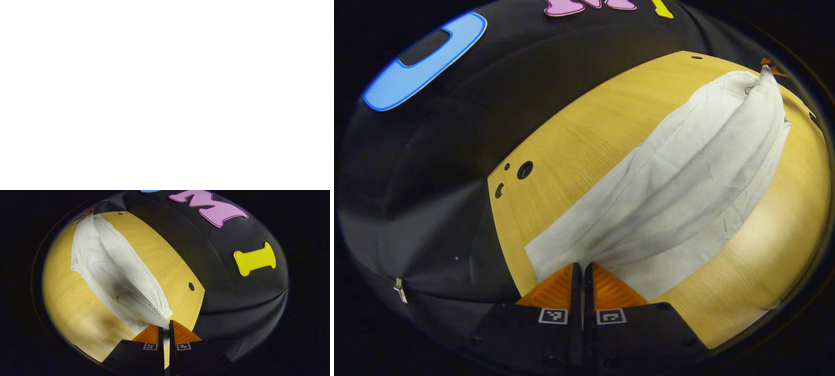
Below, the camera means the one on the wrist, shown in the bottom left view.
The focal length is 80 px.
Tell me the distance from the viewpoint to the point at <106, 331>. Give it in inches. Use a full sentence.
The depth of the point at <106, 331> is 5.1 in.

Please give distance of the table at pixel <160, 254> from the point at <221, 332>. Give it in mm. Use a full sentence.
The 3D distance between the table at pixel <160, 254> and the point at <221, 332> comes to 693 mm.

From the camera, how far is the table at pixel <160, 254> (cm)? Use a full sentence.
Seen from the camera, the table at pixel <160, 254> lies at a depth of 39.8 cm.

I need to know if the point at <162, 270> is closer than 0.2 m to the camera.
No.

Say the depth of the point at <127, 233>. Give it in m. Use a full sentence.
Measured from the camera, the point at <127, 233> is 0.315 m away.

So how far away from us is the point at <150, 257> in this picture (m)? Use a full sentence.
The camera is separated from the point at <150, 257> by 0.346 m.

